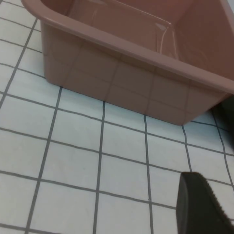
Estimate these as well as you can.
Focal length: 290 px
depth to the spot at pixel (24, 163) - 23.2 cm
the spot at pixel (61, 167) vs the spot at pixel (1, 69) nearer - The spot at pixel (61, 167)
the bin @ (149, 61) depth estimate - 25.0 cm
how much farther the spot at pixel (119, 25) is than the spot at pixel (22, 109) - 18.3 cm
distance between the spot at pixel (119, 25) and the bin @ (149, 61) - 22.4 cm
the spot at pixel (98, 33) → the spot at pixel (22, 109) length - 9.8 cm
